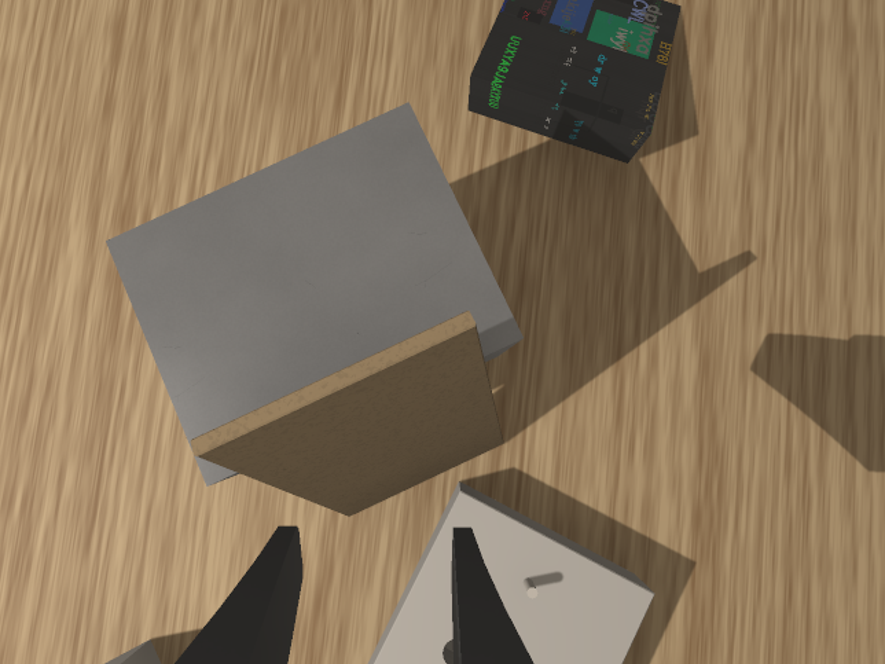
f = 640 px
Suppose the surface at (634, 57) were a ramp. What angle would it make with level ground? 22 degrees
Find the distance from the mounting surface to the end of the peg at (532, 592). 0.014 metres
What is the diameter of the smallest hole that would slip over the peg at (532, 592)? 0.004 metres
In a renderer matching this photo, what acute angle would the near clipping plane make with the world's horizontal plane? 5 degrees
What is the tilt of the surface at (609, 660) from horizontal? 0 degrees
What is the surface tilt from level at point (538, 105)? 89 degrees
